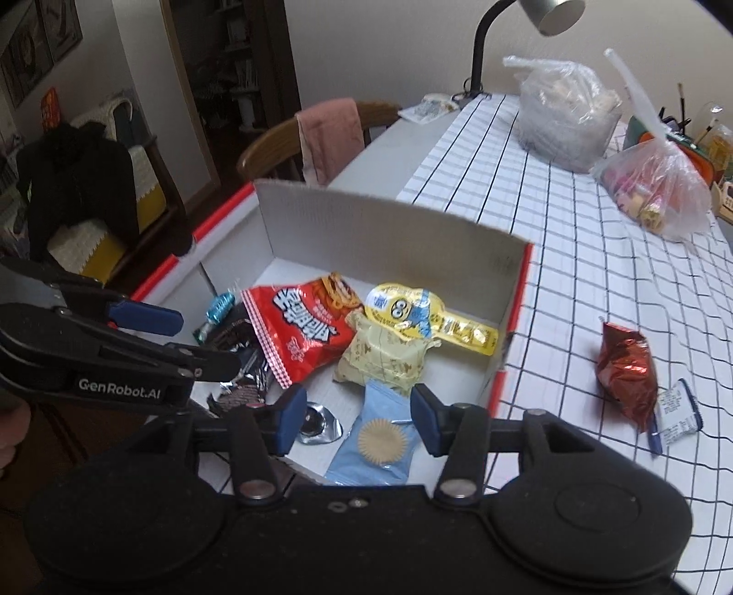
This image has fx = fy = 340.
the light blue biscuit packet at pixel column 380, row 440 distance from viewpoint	23 cm
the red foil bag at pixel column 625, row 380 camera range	22 cm
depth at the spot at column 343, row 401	28 cm
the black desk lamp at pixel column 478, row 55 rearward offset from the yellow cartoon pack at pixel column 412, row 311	31 cm
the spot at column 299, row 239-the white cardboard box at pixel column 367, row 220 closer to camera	the white cardboard box at pixel column 367, row 220
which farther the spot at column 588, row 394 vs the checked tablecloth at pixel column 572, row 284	the checked tablecloth at pixel column 572, row 284
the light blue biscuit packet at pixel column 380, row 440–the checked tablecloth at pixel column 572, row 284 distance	29 cm
